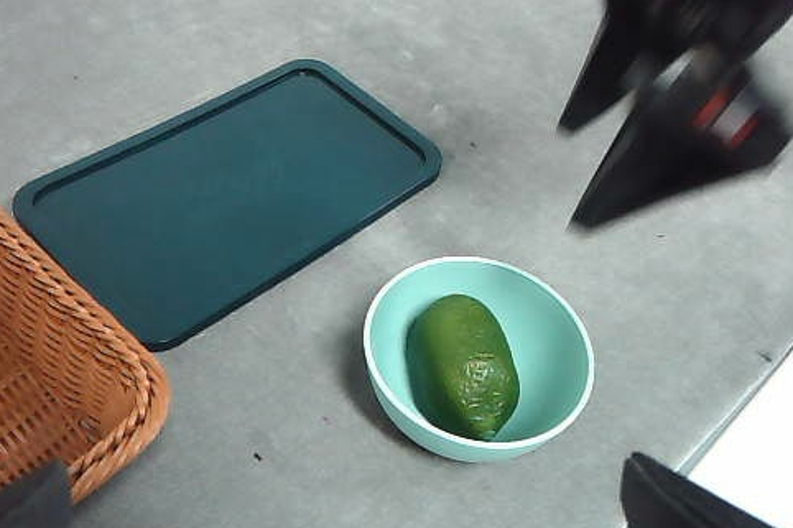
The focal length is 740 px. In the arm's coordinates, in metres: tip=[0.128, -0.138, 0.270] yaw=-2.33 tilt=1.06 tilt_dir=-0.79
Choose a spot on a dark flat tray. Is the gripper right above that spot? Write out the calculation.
Dark flat tray: at (229, 201)
Where the gripper would land: below the image
Gap right in the image ≈ -0.069 m
Gap up in the image ≈ 0.320 m
Image right, in the arm's axes = (cos(yaw), sin(yaw)) = (cos(-2.33), sin(-2.33)) = (-0.688, -0.725)
Image up, in the arm's axes = (-sin(yaw), cos(yaw)) = (0.725, -0.688)
Move = gap right × image right + gap up × image up = -0.069 × (-0.688, -0.725) + 0.320 × (0.725, -0.688) = (0.279, -0.170) m
Target = tip + move = (0.128, -0.138) + (0.279, -0.170) = (0.407, -0.308) m
Distance to move = √(0.279² + (-0.170)²) = 0.327 m
Lined up (within 0.02 m)? 0.327 ≥ 0.02, so no
